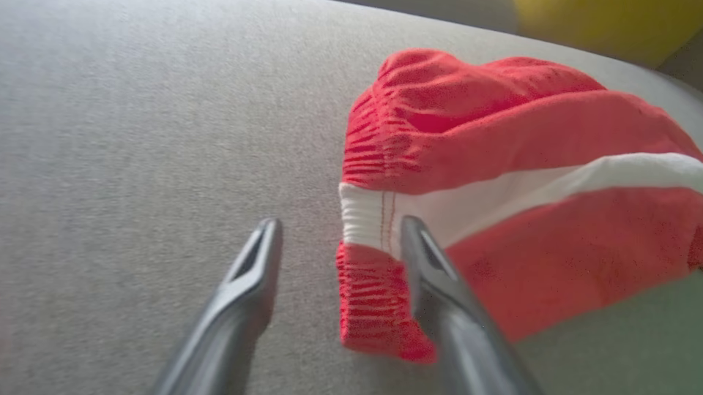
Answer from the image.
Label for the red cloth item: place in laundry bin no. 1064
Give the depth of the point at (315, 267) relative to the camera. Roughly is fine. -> Maybe 0.16 meters.
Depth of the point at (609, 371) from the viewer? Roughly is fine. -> It's 0.18 meters away.
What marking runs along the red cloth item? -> A white stripe
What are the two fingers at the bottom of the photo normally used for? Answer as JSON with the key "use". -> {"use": "gripping and picking up objects"}
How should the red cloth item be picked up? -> Pinch a fold of fabric gently
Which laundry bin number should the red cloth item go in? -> Bin no. 1064
